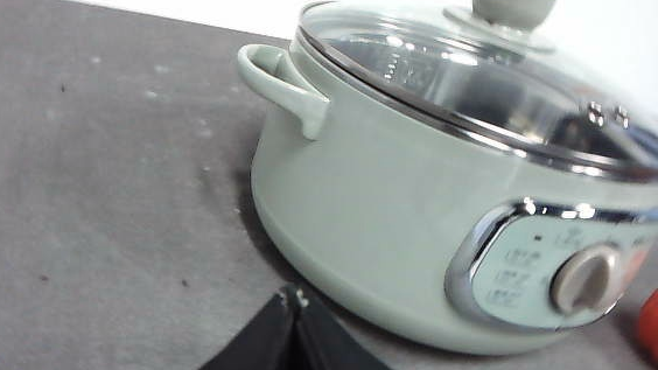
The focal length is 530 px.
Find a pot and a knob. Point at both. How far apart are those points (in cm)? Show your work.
Pot: at (452, 177), depth ≈ 24.0 cm
Knob: at (586, 283), depth ≈ 25.4 cm
Gap in the image plane ≈ 8.4 cm
Depth gap = 25.4 - 24.0 = 1.4 cm
Total distance = √(gap in the image plane² + depth gap²) = √(8.4² + 1.4²) = 8.5 cm
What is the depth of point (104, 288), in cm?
28.3
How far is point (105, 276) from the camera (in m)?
0.29
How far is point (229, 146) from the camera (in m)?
0.46
